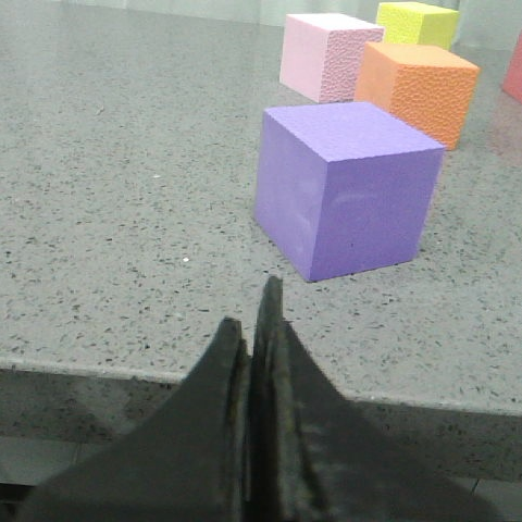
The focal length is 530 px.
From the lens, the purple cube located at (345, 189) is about 21.6cm away.
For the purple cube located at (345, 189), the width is 8.4cm.
